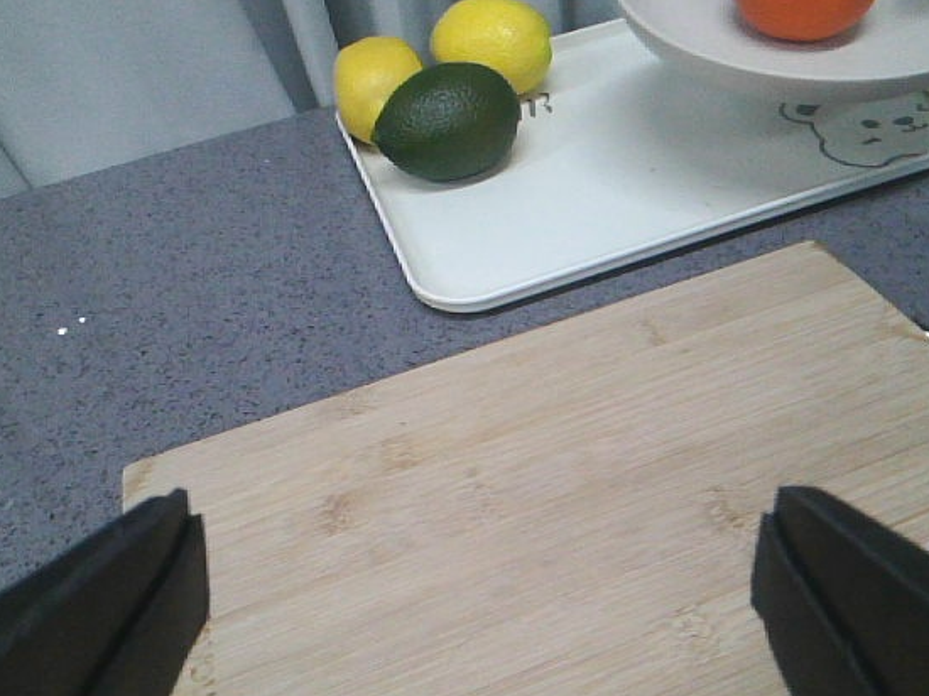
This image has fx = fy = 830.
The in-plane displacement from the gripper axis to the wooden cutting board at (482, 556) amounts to 0.4 cm right and 9.7 cm down.
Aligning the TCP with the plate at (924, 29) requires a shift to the right.
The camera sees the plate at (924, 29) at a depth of 43.8 cm.
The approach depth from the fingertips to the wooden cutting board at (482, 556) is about 15.2 cm.
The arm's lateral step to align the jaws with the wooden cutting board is 0.4 cm right.
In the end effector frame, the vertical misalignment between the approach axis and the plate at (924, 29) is 7.7 cm up.
